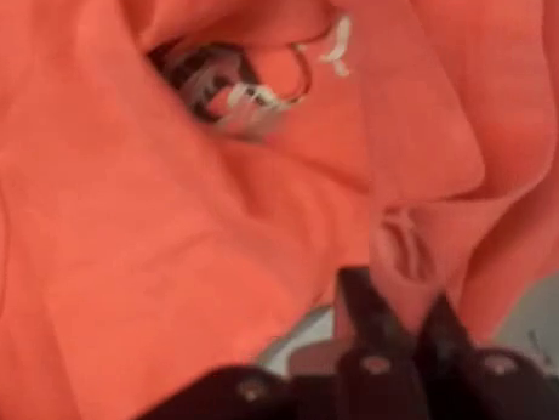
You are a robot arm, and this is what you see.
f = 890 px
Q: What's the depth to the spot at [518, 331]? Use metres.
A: Roughly 0.336 m.
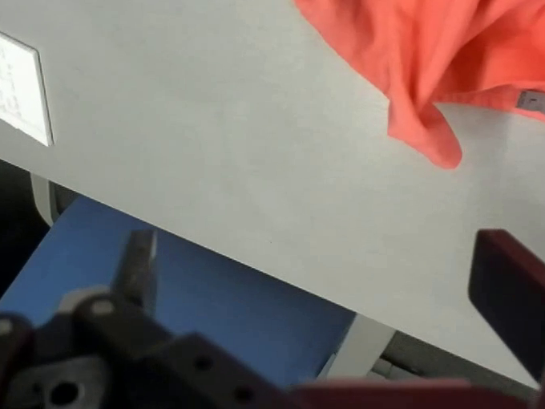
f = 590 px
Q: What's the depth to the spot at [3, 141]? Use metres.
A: Roughly 0.727 m.
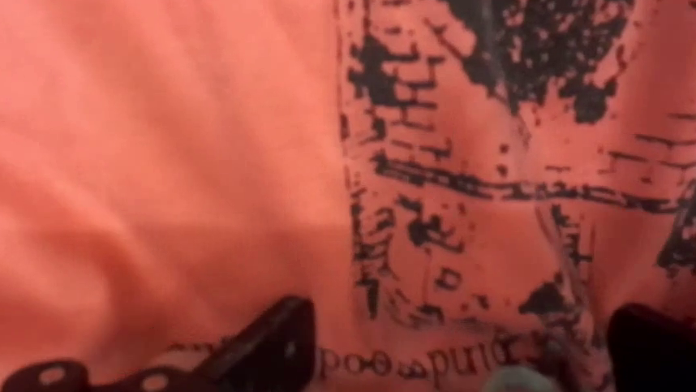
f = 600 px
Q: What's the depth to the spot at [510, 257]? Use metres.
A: Roughly 0.136 m.
